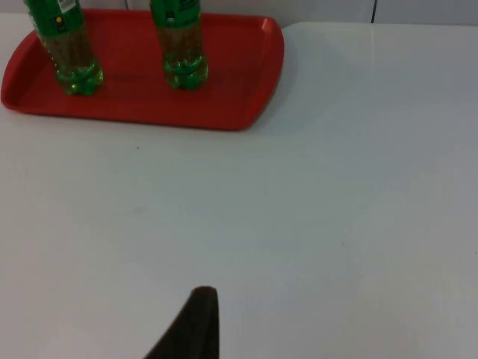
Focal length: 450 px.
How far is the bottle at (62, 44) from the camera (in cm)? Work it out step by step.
True size ≈ 5.3 cm
Opposite edges: (47, 51), (87, 35)
Apparent size = sqrt((87 - 47)^2 + (51 - 35)^2) = 43 px
Depth = focal length * true size / apparent size = 450 * 5.3 / 43 = 55.5 cm
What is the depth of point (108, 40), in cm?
71.9
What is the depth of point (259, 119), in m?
0.585
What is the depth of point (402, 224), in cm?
46.8
